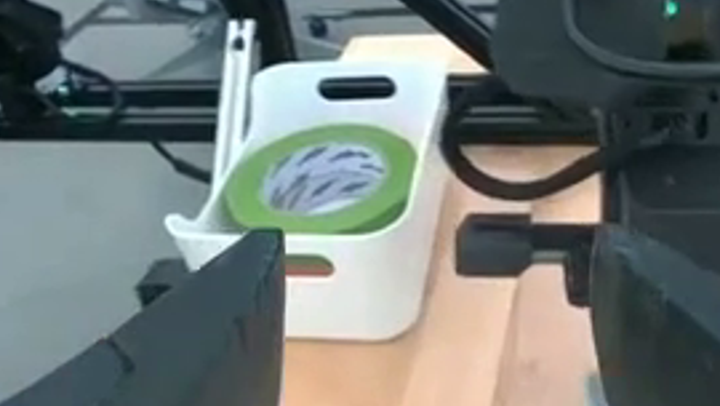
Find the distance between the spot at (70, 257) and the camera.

Approximately 2167mm.

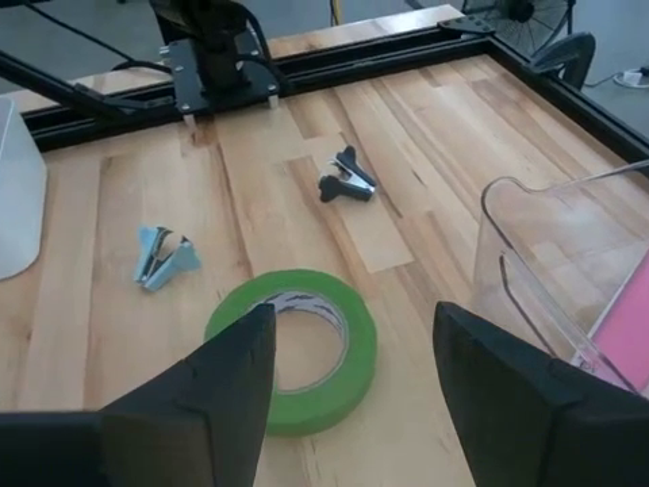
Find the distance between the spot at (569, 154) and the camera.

Approximately 459mm.

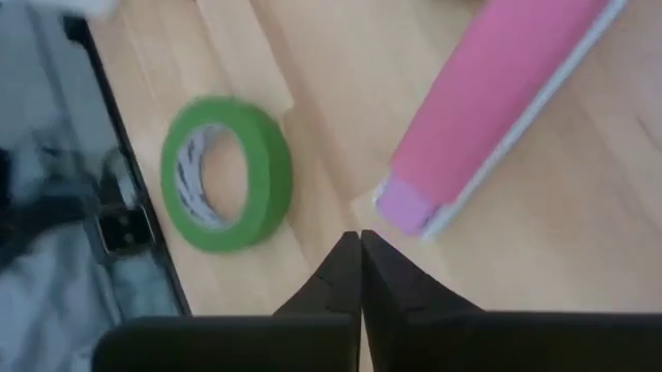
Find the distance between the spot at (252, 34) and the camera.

Approximately 251mm.

